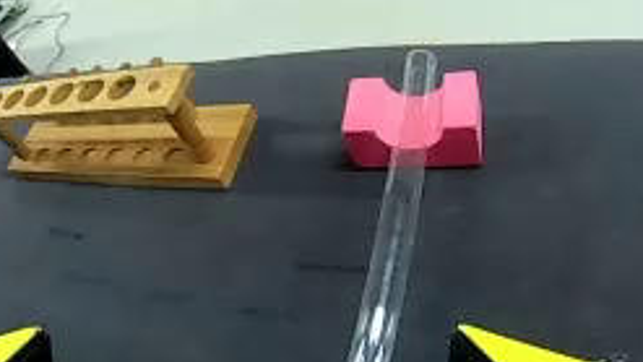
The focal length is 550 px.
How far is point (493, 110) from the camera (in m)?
0.33
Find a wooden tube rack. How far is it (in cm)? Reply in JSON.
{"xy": [100, 147], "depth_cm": 43.9}
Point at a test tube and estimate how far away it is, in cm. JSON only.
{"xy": [407, 173], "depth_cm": 31.1}
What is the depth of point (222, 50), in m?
1.92
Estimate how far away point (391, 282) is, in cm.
28.2
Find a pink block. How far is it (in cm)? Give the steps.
Location: (370, 123)
Edges: (344, 121), (479, 118)
Span in pixels = sqrt((479 - 344)^2 + (121 - 118)^2) = 135 px
True span: about 7.8 cm
Depth = focal length * true span / span in pixels = 550 * 7.8 / 135 = 31.8 cm
